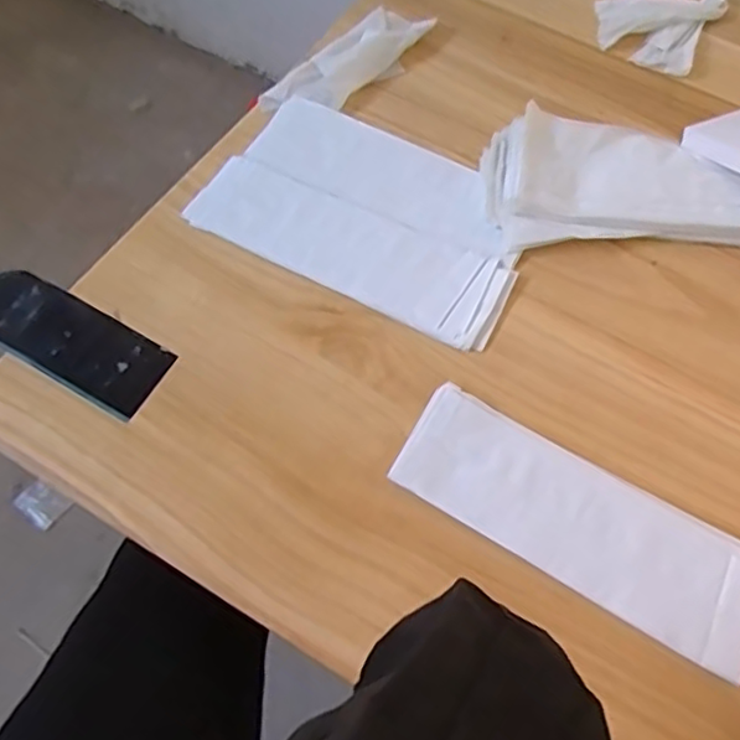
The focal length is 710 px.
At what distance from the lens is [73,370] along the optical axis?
0.548m

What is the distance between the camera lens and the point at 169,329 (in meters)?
0.562

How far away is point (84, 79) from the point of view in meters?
1.413

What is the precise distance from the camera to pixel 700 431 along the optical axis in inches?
20.08

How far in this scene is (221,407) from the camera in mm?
536

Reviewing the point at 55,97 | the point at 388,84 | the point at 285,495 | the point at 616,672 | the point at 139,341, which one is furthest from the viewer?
the point at 55,97

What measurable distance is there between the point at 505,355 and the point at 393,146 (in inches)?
9.20

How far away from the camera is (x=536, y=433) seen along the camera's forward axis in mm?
509

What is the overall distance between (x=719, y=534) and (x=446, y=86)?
1.541 feet

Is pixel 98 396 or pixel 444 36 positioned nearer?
pixel 98 396

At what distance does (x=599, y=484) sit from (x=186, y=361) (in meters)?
0.315

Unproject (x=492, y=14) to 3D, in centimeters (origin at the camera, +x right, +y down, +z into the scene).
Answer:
(13.1, -37.9, 71.7)

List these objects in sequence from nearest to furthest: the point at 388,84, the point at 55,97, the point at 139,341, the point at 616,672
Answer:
1. the point at 616,672
2. the point at 139,341
3. the point at 388,84
4. the point at 55,97

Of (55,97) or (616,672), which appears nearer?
(616,672)

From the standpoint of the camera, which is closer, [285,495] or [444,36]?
[285,495]

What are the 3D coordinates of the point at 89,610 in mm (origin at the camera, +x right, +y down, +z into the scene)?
(-202, 173, 560)

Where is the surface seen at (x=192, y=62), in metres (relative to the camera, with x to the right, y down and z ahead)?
(-0.357, -0.627, 1.431)

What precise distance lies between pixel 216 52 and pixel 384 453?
4.003 ft

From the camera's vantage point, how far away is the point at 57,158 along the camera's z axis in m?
1.365

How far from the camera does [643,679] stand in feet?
1.471

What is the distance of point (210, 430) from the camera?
52.6 centimetres

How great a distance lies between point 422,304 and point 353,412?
0.103 meters

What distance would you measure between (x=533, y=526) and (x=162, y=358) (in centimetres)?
29.7
